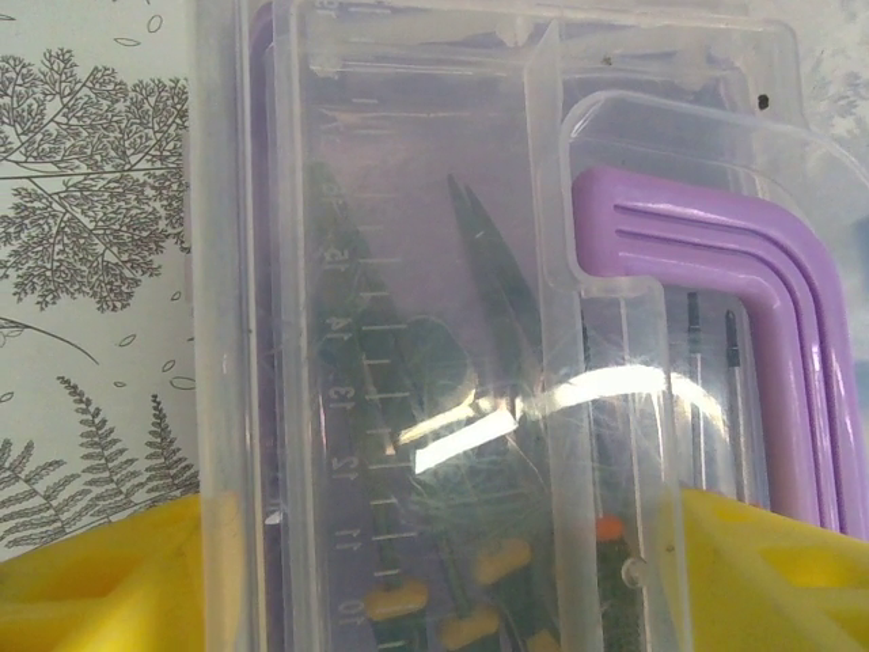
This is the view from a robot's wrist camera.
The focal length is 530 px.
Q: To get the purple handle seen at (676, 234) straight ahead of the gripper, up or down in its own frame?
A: Up.
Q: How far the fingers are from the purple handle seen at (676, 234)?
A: 80 mm.
